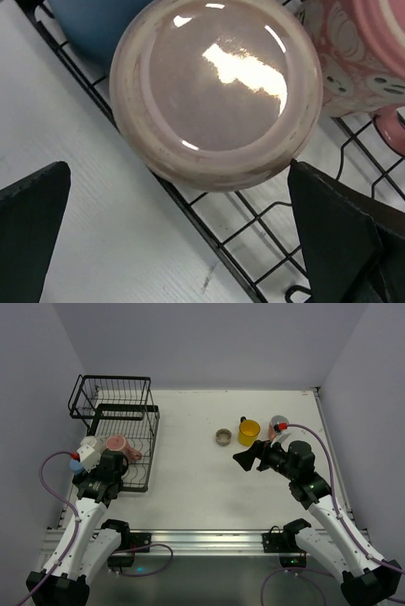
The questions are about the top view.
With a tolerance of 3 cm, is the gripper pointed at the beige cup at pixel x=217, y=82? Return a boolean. false
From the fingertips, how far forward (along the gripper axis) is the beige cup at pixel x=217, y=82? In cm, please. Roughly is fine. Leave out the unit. 2
